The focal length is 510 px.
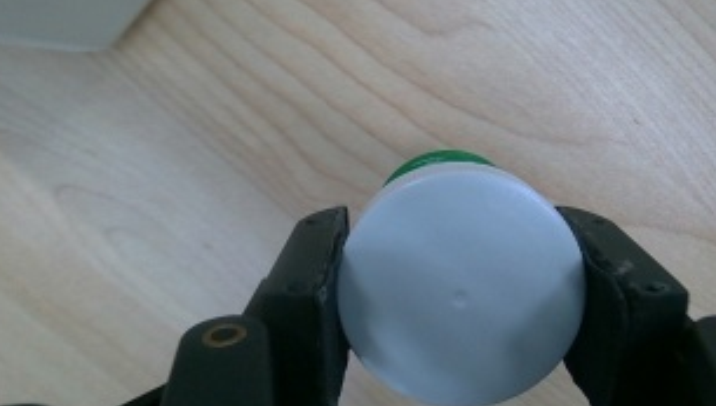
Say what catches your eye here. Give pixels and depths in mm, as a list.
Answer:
- white cap (461, 282): 76 mm

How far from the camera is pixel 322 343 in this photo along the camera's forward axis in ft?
0.237

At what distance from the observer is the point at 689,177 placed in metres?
0.143

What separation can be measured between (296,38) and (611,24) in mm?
92

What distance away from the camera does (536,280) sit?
7.6 centimetres

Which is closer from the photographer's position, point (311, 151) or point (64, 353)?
point (311, 151)

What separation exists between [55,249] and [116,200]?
1.19 inches

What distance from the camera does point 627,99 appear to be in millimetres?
143

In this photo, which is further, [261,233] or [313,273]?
[261,233]

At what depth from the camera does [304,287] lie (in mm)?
73

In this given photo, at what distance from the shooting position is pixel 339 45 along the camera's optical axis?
0.511 feet

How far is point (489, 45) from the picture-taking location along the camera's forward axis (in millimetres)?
148

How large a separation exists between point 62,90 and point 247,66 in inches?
2.45

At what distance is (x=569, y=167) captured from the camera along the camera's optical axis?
14.9 centimetres

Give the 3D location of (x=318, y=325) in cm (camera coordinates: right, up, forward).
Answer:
(-0.5, -1.7, 7.1)

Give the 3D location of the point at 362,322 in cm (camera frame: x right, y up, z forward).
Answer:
(0.1, -1.9, 8.0)

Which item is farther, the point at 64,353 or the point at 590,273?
the point at 64,353

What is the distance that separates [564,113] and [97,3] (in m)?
0.131
